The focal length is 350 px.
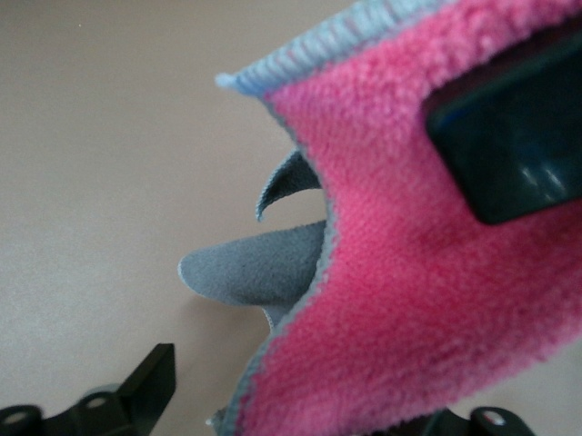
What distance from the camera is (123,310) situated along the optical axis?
30.7cm

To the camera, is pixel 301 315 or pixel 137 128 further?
pixel 137 128

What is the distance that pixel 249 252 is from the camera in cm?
16.9

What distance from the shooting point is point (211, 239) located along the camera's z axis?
357mm

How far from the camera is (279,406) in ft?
0.265

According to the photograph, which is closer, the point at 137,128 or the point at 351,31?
the point at 351,31

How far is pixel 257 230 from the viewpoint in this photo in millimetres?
380

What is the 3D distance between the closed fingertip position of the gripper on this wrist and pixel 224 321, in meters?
0.189

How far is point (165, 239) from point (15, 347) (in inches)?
5.50

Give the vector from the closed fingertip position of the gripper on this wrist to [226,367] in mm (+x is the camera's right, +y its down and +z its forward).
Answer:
(-53, 75, 167)

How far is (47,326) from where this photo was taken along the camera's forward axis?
0.281 meters

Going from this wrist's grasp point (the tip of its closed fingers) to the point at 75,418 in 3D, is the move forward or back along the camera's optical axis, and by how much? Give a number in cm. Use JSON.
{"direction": "back", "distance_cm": 6.4}

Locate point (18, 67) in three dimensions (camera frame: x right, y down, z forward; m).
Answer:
(-0.253, -0.142, 0.321)

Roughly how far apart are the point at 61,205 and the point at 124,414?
0.268 metres

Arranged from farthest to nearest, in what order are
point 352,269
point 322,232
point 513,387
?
point 513,387 → point 322,232 → point 352,269

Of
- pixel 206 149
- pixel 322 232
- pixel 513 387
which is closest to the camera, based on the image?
pixel 322 232

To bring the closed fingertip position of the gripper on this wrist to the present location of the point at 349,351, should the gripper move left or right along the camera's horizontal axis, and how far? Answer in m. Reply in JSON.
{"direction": "right", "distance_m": 0.023}

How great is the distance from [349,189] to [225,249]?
4.64 inches

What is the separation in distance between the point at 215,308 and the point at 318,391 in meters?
0.277

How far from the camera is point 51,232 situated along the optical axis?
0.300 meters

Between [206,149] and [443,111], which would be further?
[206,149]

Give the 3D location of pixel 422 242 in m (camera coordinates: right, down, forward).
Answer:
(0.029, 0.005, 0.078)

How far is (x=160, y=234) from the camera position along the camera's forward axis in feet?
1.106

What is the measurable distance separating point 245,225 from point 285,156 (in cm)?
10.1

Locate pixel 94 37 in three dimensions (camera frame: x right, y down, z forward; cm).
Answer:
(-20.5, -18.9, 35.8)

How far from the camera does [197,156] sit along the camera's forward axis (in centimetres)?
37.3

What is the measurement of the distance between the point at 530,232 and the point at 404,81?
0.039 meters
